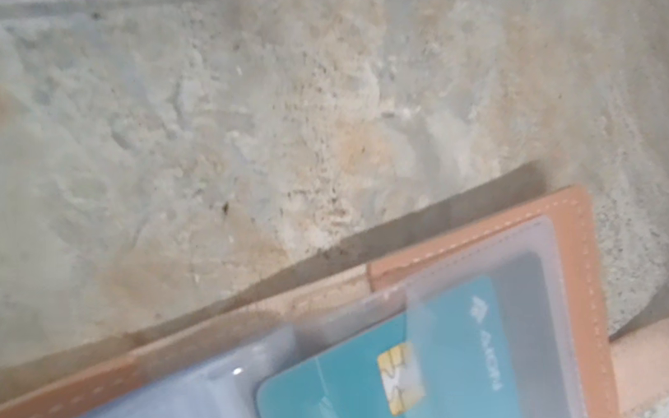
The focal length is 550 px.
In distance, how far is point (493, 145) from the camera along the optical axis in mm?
126

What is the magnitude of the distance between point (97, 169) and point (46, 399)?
32mm

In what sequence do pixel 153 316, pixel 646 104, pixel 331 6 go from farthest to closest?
pixel 646 104, pixel 331 6, pixel 153 316

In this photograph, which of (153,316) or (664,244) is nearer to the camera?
(153,316)

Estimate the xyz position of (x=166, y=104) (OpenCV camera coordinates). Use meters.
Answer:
(-0.026, -0.014, 0.089)

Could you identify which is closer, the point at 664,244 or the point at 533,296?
the point at 533,296

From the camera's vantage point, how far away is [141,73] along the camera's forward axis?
0.286ft

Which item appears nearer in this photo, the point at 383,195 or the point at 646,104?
the point at 383,195

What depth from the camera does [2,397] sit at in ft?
0.230

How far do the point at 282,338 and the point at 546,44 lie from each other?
0.091 m

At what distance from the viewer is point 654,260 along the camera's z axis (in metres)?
0.156

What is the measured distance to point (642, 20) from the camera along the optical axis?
0.160 m

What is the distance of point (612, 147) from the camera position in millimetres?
149

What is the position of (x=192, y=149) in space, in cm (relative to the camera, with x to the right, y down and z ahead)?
(-2.3, -0.8, 9.0)

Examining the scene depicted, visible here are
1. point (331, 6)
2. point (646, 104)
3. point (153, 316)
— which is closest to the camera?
point (153, 316)

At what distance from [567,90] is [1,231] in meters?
0.123

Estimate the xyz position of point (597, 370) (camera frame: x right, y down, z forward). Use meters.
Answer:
(0.066, 0.038, 0.136)

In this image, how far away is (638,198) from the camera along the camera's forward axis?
15.4 centimetres

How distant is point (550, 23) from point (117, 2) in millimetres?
97

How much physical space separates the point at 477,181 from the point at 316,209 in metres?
0.040

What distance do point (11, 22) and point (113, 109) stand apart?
0.016 meters

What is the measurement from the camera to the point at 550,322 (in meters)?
0.127

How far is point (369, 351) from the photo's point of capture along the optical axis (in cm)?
9.8
